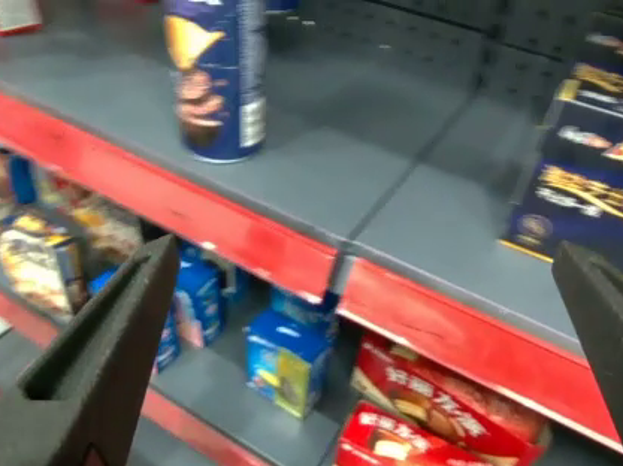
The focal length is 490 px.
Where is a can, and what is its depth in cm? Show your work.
Location: (212, 27)
Endpoints: (175, 81), (262, 81)
Apparent size = 262 - 175 = 87 px
Actual size ~ 5.7 cm
Distance = focal length * actual size / apparent size = 490 * 5.7 / 87 = 32.1 cm
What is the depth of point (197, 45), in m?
0.299
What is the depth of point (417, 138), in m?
0.413
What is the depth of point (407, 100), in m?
0.458
